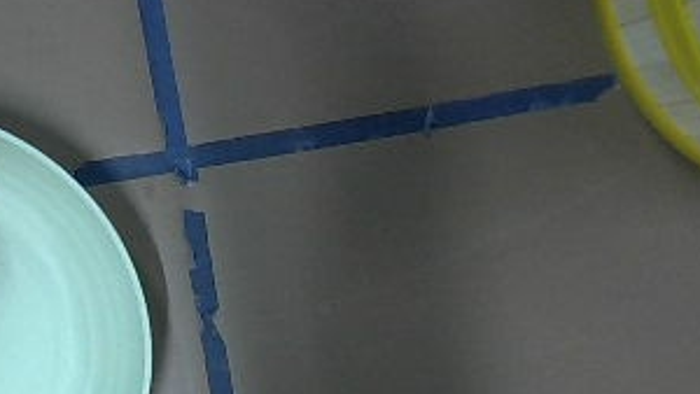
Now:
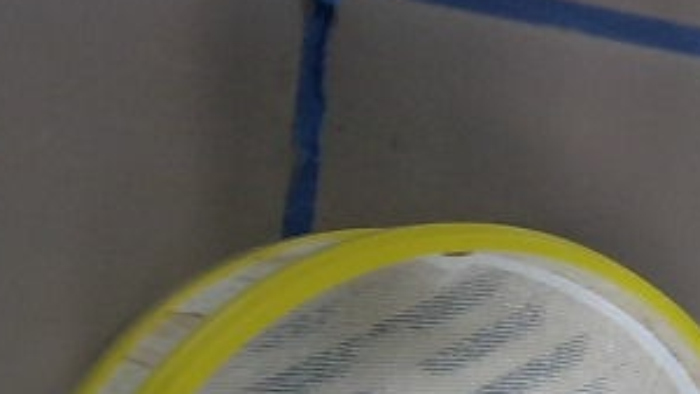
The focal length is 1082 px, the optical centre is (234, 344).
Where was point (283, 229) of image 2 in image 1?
out of view
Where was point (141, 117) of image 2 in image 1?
out of view
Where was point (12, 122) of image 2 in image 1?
out of view
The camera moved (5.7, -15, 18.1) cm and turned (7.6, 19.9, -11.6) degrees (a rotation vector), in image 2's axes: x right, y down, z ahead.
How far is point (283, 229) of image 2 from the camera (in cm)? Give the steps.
Match in image 1: out of view, so can't triangulate
Depth by eye ≈ 32.4 cm
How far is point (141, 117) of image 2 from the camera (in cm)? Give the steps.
Match in image 1: out of view, so can't triangulate
Depth by eye ≈ 30.8 cm
